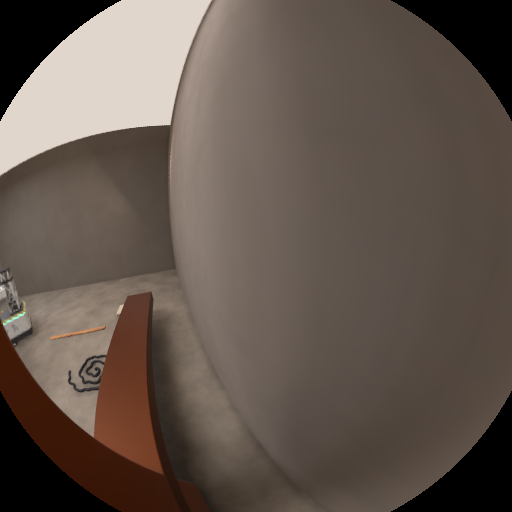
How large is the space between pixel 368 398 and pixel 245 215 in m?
0.206

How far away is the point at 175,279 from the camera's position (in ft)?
7.659

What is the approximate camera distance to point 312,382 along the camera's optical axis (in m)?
0.126

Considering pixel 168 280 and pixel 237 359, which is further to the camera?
pixel 168 280

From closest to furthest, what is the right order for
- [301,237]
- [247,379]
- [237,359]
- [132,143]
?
[301,237] → [247,379] → [237,359] → [132,143]

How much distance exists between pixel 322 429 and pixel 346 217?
214 millimetres

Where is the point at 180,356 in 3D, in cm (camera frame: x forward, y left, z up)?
(89.6, 47.3, -63.0)

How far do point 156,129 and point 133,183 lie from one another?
3.583 feet

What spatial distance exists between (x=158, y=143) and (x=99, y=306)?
8.938 ft

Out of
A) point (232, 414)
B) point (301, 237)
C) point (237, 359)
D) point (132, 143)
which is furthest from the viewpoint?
point (132, 143)

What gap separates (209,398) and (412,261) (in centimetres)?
92.6

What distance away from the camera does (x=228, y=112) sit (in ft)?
0.620

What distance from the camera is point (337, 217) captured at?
9.1 cm

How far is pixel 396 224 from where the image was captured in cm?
6.1

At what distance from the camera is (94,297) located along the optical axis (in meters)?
1.600

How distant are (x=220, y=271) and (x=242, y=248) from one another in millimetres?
118

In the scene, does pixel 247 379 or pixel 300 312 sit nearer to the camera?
pixel 300 312

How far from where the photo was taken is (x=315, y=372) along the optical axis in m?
0.122

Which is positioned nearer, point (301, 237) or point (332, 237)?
point (332, 237)

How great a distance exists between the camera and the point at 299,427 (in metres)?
0.151

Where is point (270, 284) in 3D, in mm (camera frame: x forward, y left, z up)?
(167, -14, -28)

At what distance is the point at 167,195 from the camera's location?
2.590 m

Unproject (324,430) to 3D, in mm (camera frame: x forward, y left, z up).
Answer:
(110, -74, -189)
